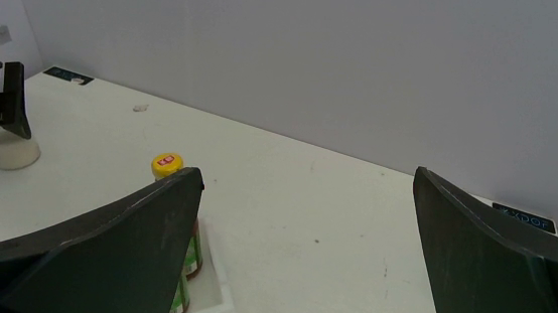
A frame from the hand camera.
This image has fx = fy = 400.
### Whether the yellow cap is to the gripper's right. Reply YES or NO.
NO.

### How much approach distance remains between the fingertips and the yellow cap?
About 16 centimetres.

